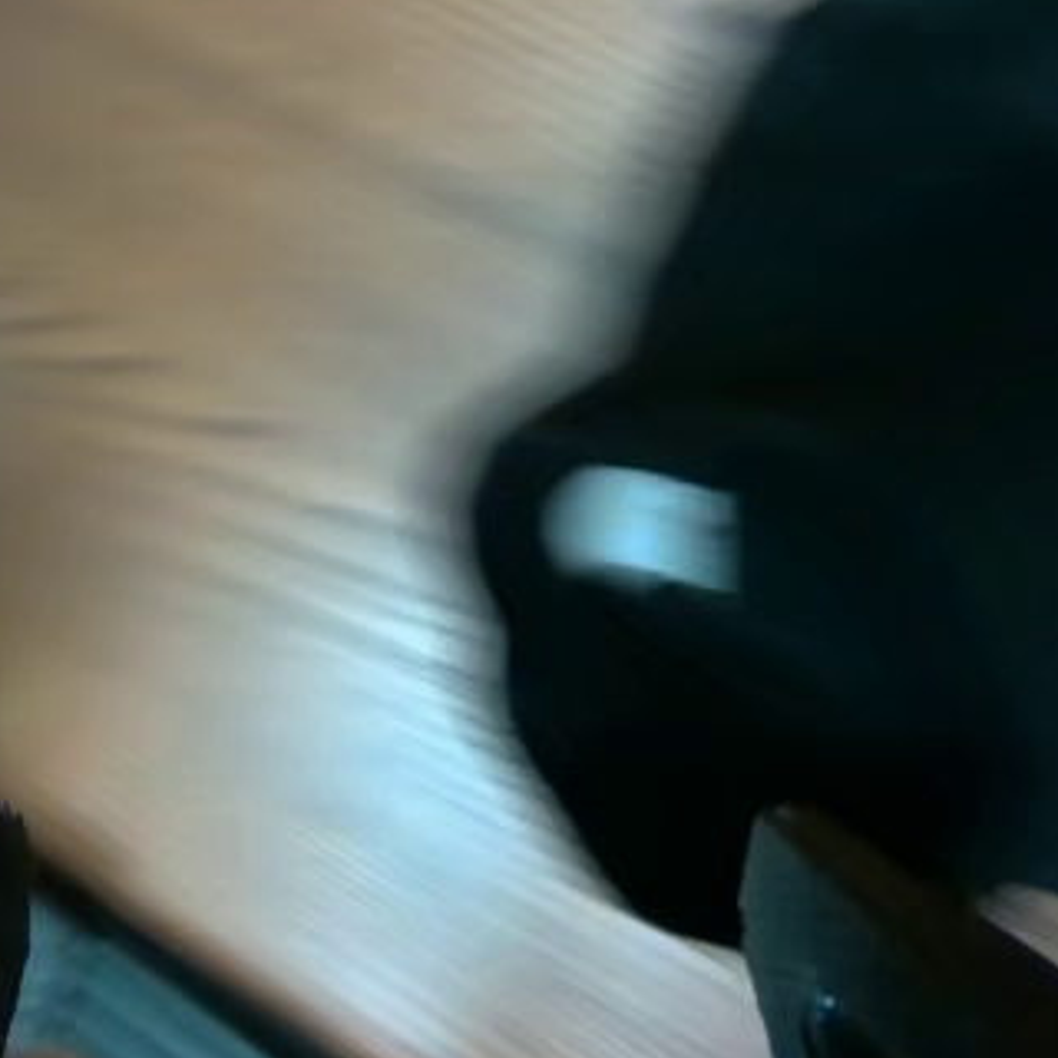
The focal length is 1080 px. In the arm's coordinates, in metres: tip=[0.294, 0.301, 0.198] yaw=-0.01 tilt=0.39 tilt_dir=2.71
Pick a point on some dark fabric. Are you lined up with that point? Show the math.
Dark fabric: pixel (1036, 352)
Spot straight below the gripper: (665, 405)
Gap right in the image ≈ 0.082 m
Gap up in the image ≈ 0.019 m
Image right, in the arm's axes = (cos(yaw), sin(yaw)) = (cos(-0.01), sin(-0.01)) = (1.000, -0.010)
Image up, in the arm's axes = (-sin(yaw), cos(yaw)) = (0.010, 1.000)
Move = gap right × image right + gap up × image up = 0.082 × (1.000, -0.010) + 0.019 × (0.010, 1.000) = (0.082, 0.018) m
Target = tip + move = (0.294, 0.301) + (0.082, 0.018) = (0.376, 0.319) m
Distance to move = √(0.082² + 0.018²) = 0.084 m
Lined up (within 0.02 m)? 0.084 ≥ 0.02, so no
